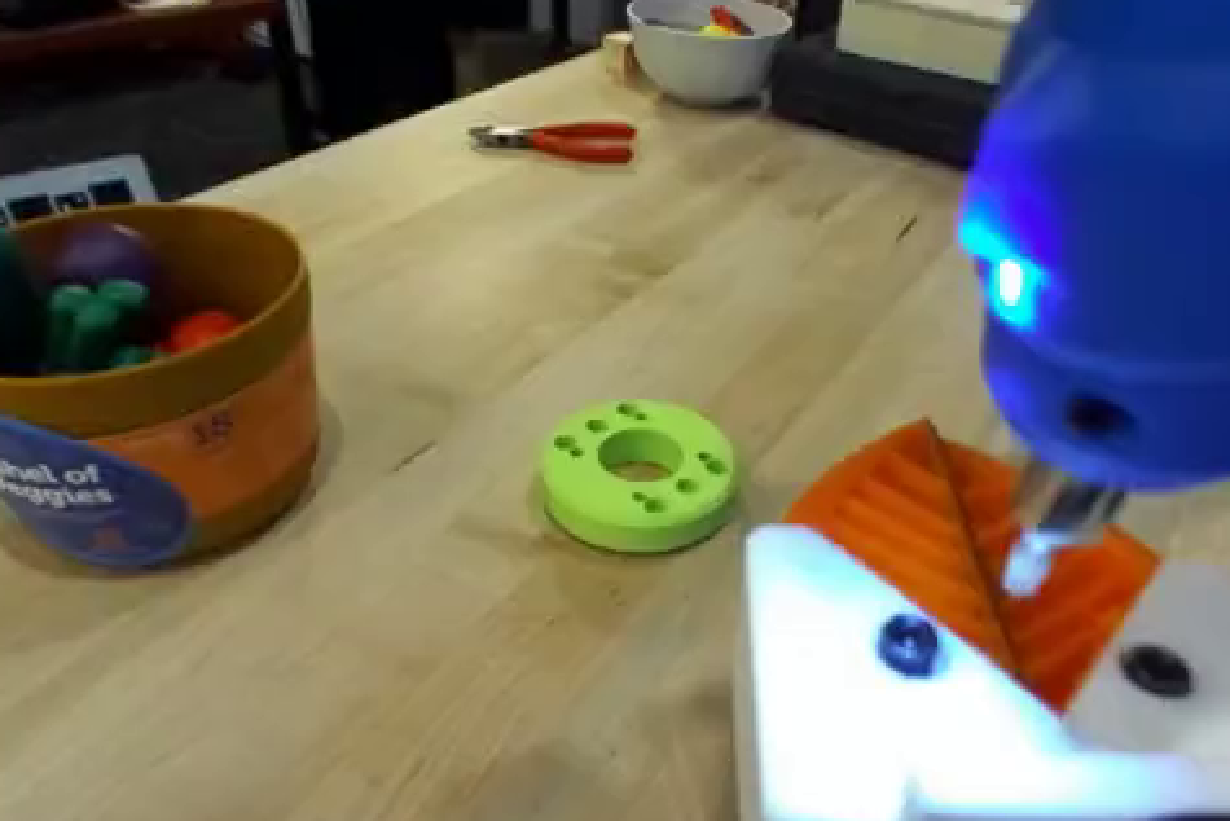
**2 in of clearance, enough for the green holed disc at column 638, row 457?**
Nope.

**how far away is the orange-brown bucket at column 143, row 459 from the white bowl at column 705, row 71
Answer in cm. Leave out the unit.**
62.1

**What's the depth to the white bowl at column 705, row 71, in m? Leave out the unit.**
0.828

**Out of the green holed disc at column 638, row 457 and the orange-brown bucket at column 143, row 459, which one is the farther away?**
green holed disc

